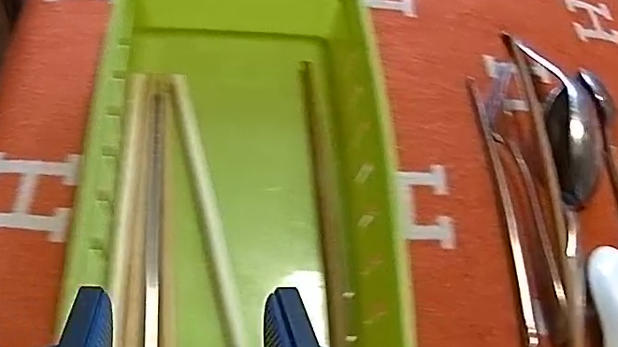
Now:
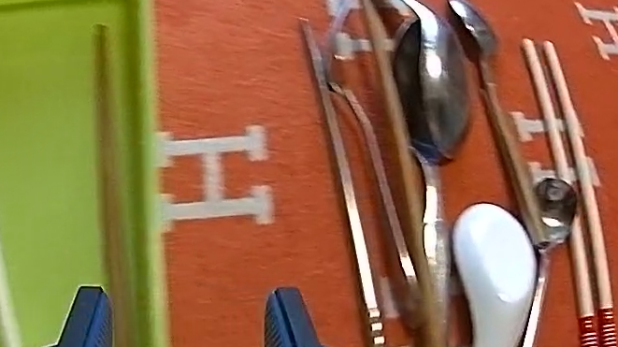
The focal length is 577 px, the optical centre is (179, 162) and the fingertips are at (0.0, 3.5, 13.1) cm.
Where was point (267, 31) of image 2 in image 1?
[441, 84]
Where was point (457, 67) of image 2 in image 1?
[590, 131]
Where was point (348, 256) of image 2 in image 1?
[511, 281]
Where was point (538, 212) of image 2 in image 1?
out of view
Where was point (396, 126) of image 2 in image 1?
[550, 176]
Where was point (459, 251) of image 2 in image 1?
[593, 283]
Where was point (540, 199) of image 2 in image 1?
out of view
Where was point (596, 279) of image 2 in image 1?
out of view
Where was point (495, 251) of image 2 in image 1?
out of view
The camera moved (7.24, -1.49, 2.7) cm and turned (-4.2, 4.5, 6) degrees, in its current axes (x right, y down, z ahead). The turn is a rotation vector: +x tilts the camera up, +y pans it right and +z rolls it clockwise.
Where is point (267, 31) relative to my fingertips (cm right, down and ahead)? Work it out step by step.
In image 1: (441, 84)
Lens distortion: too large to triangulate
Depth ≈ 26.9 cm
Right of the camera ≈ 4.2 cm
Down from the camera ≈ -6.3 cm
Offset = (right, down, depth) - fingertips = (4.2, -6.3, 26.9) - (0.0, 3.5, 13.1) = (4.2, -9.8, 13.8) cm
Would closing now pinch that exact spot? no
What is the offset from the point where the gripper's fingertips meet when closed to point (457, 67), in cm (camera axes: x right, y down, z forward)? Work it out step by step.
In image 1: (590, 131)
Lens distortion: too large to triangulate
Depth ≈ 23.7 cm
Right of the camera ≈ 12.6 cm
Down from the camera ≈ -4.3 cm
Offset = (right, down, depth) - fingertips = (12.6, -4.3, 23.7) - (0.0, 3.5, 13.1) = (12.6, -7.8, 10.6) cm
Would closing now pinch that exact spot? no
